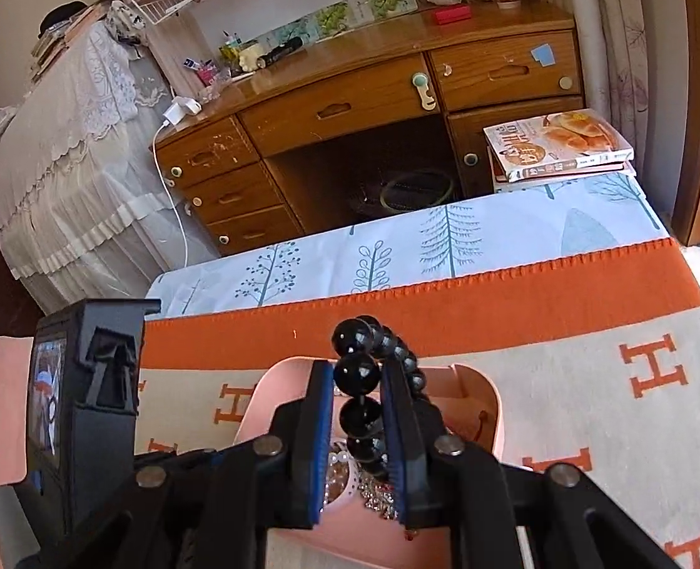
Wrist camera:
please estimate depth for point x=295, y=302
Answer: I'd estimate 39.4 centimeters.
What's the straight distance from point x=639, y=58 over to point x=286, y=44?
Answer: Roughly 109.2 centimeters.
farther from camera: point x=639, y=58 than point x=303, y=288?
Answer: yes
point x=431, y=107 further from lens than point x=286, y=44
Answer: no
